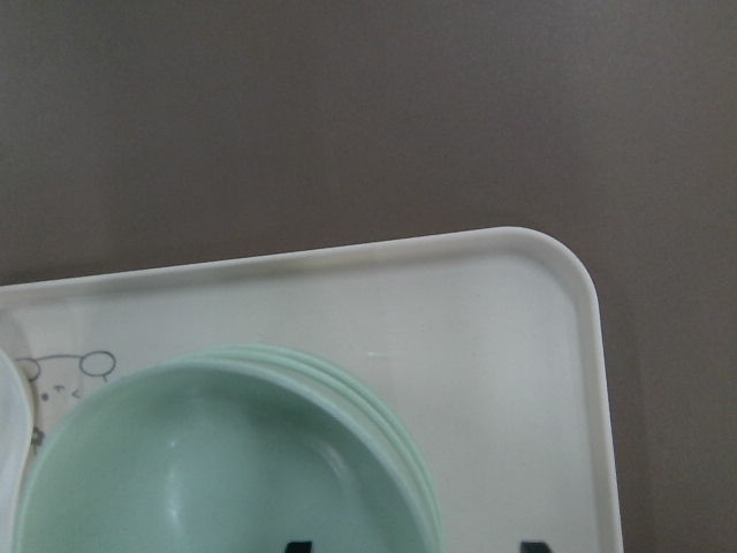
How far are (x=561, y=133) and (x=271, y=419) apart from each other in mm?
164

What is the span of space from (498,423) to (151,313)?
0.539ft

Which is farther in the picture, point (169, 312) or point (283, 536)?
point (169, 312)

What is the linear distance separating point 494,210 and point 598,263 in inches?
1.84

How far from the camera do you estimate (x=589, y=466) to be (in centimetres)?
21.8

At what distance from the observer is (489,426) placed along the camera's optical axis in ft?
0.74

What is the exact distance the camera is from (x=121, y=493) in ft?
0.64

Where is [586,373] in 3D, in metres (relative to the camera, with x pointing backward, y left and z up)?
(-0.217, -0.088, -0.040)

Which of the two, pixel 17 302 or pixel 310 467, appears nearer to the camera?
pixel 310 467

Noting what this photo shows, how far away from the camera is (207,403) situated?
0.20m

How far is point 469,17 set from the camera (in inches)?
8.74

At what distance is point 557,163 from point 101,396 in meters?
0.20

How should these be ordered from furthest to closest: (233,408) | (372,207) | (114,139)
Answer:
(114,139) → (372,207) → (233,408)

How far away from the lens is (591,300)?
0.703ft

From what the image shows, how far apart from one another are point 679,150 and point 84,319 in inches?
10.72

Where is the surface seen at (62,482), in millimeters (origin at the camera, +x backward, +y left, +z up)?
(-187, 108, -73)

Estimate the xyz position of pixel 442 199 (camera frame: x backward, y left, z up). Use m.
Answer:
(-0.226, -0.031, 0.032)

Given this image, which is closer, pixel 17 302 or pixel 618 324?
pixel 618 324

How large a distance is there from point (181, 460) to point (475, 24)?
0.693 ft

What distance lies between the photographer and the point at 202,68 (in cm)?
24.3

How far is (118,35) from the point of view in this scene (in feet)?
0.82

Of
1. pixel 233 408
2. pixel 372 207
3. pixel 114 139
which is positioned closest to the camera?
pixel 233 408

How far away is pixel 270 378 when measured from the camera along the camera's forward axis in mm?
204
